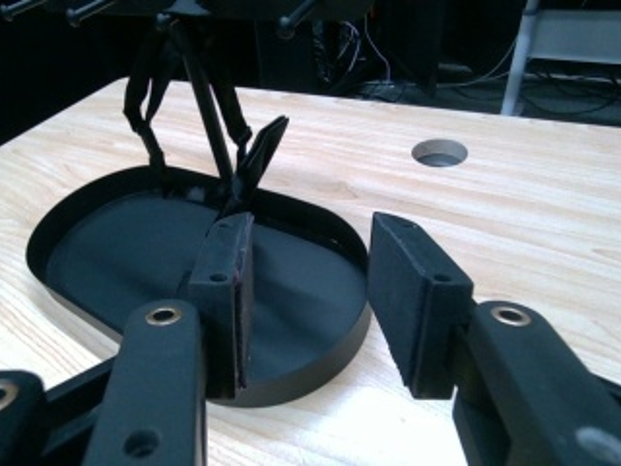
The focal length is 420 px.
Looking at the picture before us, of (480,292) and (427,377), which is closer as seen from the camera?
(427,377)

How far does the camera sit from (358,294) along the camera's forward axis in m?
0.289

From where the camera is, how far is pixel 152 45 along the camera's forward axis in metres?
0.226

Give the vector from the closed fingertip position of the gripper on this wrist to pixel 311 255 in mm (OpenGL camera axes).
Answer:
(0, -10, -208)

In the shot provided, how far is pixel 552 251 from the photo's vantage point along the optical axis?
0.992ft

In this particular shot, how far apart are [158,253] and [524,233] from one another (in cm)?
28.3

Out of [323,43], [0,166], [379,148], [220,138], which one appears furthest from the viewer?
[323,43]

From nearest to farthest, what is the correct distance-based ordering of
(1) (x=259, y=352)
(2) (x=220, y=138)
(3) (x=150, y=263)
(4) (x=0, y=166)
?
(1) (x=259, y=352) < (2) (x=220, y=138) < (3) (x=150, y=263) < (4) (x=0, y=166)

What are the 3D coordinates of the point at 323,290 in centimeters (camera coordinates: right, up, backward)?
(0.8, -4.0, -29.5)

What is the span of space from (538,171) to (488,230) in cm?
8.9

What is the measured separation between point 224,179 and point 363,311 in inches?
6.18

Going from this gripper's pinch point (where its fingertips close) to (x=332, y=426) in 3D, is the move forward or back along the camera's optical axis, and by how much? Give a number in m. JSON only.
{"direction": "forward", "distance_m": 0.114}

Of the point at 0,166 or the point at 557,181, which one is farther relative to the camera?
the point at 0,166

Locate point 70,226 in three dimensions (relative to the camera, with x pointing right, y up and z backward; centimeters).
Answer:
(-22.6, 0.6, -38.0)

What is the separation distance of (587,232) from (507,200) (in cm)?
5.7

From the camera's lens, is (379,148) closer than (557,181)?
No

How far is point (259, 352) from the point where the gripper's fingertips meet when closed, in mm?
168

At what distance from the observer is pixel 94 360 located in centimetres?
27.3

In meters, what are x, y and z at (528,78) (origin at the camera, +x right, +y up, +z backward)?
(0.897, 0.638, -1.809)

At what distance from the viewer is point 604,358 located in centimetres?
24.2

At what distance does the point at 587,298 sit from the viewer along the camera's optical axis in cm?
27.2

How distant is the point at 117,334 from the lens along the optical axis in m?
0.256

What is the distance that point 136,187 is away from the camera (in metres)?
0.406

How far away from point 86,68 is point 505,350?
141.9 cm

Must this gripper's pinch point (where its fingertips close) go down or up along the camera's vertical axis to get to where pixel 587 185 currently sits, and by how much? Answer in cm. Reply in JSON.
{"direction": "up", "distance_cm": 4.4}

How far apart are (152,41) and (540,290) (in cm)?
27.7

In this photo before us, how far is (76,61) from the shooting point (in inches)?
45.57
